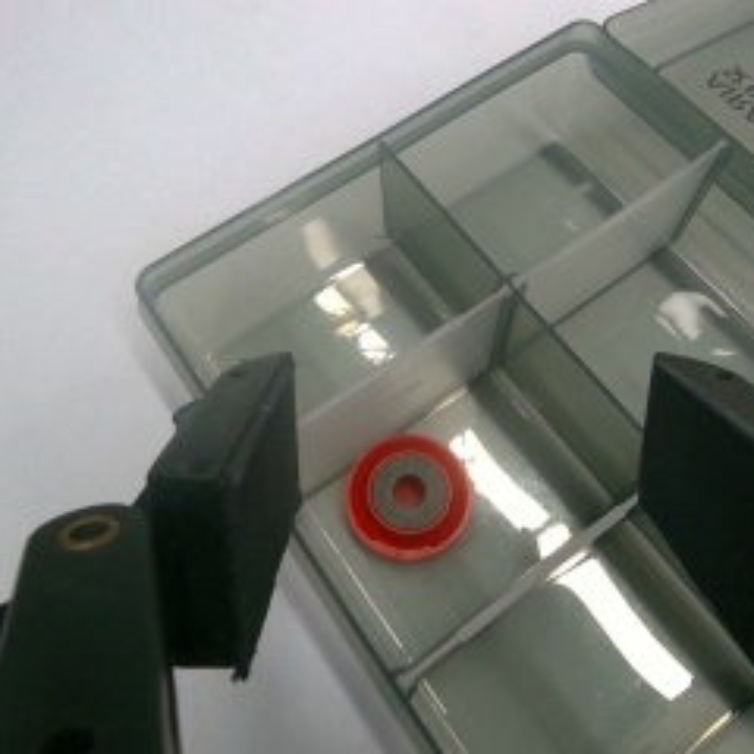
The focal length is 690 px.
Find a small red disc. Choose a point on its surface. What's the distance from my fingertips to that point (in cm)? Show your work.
Where the fingertips would meet: pixel (461, 416), depth ≈ 11.2 cm
Small red disc: pixel (409, 494), depth ≈ 15.9 cm
Forward = object depth - fingertip depth = 15.9 - 11.2 = 4.7 cm
Right of the fingertips ≈ -0.8 cm
Down from the fingertips ≈ 2.1 cm
Total distance = √(forward² + right² + down²) = √(4.7² + (-0.8)² + 2.1²) = 5.2 cm
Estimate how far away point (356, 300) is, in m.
0.185
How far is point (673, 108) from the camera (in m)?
0.166
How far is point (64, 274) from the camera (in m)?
0.192
